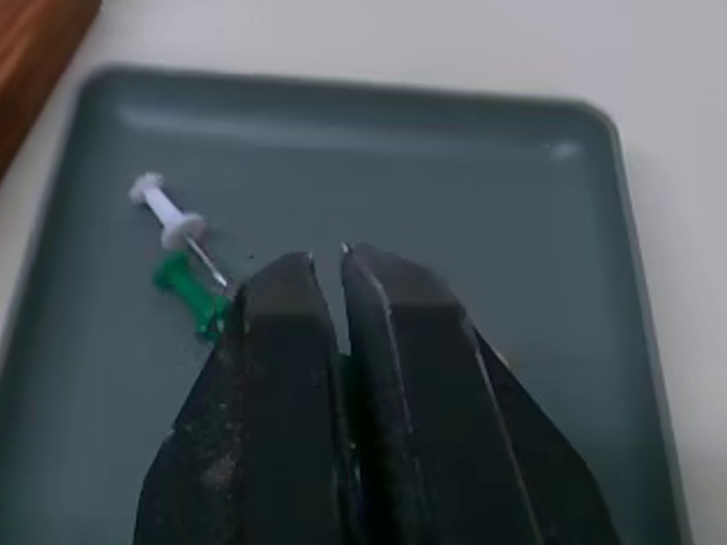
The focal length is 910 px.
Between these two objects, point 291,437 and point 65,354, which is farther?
point 65,354

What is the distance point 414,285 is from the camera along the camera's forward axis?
8.3 cm

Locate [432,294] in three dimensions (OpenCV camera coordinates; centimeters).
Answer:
(0.6, 0.2, 8.1)

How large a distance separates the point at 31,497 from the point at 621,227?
99 millimetres

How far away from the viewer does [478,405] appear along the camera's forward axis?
0.069 m

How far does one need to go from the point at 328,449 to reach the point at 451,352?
0.046 feet

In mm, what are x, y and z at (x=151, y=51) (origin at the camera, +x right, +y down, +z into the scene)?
(-42, -43, 170)

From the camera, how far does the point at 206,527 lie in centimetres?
6.1

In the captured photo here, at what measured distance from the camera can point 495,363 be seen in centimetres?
7.7

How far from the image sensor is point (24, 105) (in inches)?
5.88

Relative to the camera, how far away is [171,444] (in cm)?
7.2

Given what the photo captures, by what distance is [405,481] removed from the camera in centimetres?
6.4

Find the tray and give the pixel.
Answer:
(462, 188)

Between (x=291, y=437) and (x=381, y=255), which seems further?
(x=381, y=255)

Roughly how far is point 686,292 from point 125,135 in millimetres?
99

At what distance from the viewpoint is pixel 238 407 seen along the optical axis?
6.9 cm

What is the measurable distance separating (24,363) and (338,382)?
74 mm

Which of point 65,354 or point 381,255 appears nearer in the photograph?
point 381,255

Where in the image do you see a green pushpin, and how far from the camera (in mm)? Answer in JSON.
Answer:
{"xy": [190, 285], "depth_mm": 140}
